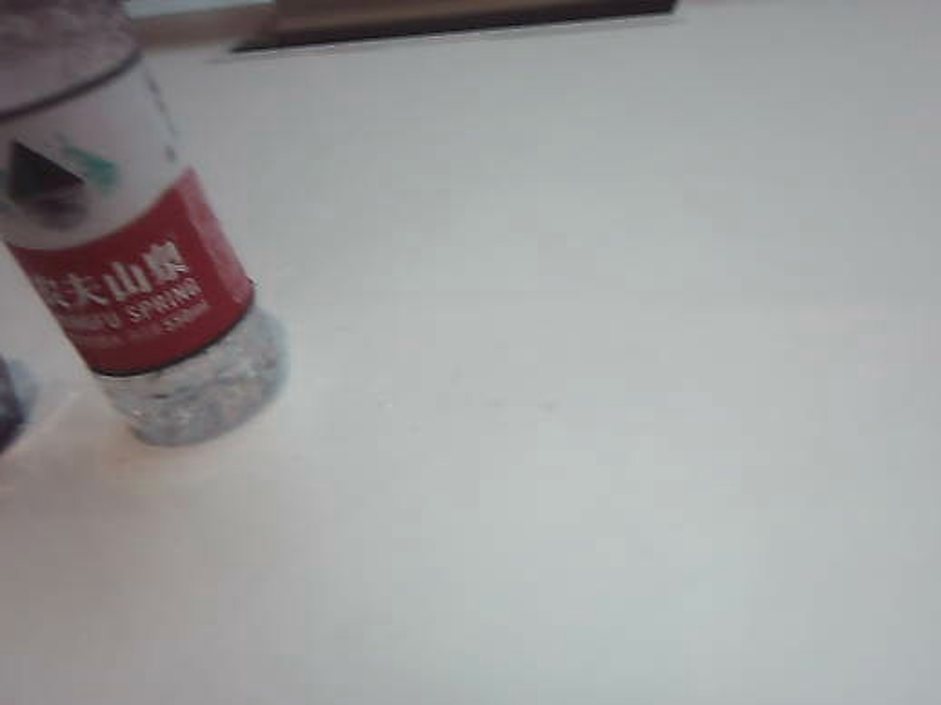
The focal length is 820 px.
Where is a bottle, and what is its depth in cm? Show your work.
Position in the image: (75, 171)
Endpoints: (13, 253), (189, 168)
Apparent size = sqrt((189 - 13)^2 + (253 - 168)^2) = 195 px
Physical size ≈ 5.9 cm
Depth = focal length * physical size / apparent size = 820 * 5.9 / 195 = 24.8 cm
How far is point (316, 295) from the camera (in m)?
0.373
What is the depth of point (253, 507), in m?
0.276
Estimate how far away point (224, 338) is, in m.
0.293
